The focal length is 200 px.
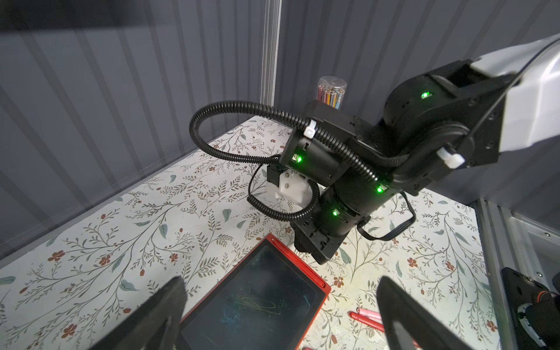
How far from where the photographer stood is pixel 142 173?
47.2 cm

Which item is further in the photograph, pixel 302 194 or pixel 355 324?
pixel 355 324

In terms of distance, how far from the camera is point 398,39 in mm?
471

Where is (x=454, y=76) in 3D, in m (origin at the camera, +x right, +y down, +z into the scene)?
(0.145, -0.076, 0.162)

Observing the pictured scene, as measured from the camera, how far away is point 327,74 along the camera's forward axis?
1.970ft

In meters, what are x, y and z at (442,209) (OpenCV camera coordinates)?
(0.411, 0.082, 0.495)

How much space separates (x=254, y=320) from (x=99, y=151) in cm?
40.6

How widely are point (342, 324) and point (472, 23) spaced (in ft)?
1.939

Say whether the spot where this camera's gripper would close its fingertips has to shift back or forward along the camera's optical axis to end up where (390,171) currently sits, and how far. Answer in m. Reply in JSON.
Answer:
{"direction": "forward", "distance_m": 0.069}

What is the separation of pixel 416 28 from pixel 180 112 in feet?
1.917

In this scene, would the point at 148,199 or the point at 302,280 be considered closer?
the point at 302,280

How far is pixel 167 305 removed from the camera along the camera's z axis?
0.081 metres

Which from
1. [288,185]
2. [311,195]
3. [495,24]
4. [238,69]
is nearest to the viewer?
[311,195]

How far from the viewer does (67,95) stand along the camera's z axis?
31.1 cm

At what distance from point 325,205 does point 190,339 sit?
0.249 metres

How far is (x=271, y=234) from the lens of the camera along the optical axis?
38.8 centimetres

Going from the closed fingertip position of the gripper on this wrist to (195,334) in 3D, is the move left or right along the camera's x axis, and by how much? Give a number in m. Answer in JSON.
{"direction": "left", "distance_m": 0.116}

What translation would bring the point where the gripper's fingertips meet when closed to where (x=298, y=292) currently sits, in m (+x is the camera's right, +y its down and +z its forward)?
(0.030, 0.131, 0.226)

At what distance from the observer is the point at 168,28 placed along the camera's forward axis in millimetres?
391

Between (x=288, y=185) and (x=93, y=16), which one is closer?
(x=288, y=185)

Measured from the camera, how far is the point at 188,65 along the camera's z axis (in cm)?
45.9

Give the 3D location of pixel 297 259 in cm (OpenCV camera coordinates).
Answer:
(3.3, 14.6, 35.9)

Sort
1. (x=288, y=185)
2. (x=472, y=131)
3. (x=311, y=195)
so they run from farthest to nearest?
(x=288, y=185) → (x=311, y=195) → (x=472, y=131)

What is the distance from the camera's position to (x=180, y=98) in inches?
18.71

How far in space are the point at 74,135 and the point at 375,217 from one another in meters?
0.607

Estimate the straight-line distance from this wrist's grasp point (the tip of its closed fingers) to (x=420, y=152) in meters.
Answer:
0.133

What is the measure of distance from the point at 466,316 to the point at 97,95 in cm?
72.3
